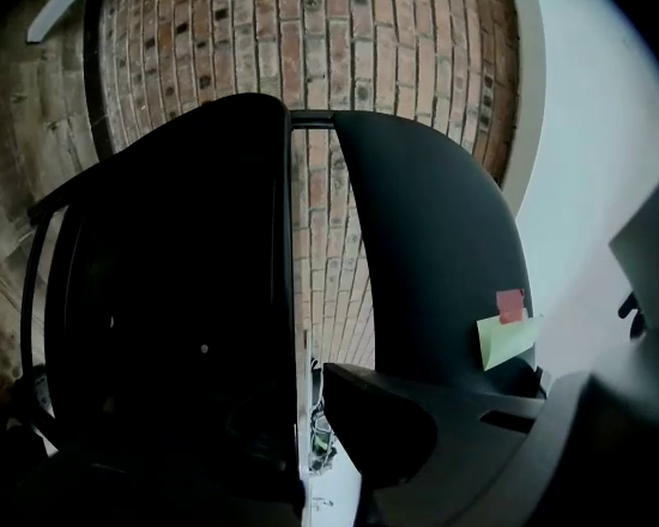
**Check: the point at (306,167) nearer than 20 cm to camera?**
nope

**Depth to the point at (306,168), please. (in cm) Round it. Leave out the unit.**
46

**Find the depth of the point at (328,358). (in cm) Round it. Leave out the unit.**
114

**Estimate, in the real 3D scene, the distance from the point at (328,358) to the point at (310,253). (in cm) Round it. Leave out the unit.**
86

**Give me the range from the camera to the point at (310,253). (in cm) Round it. Leave out the unit.**
62

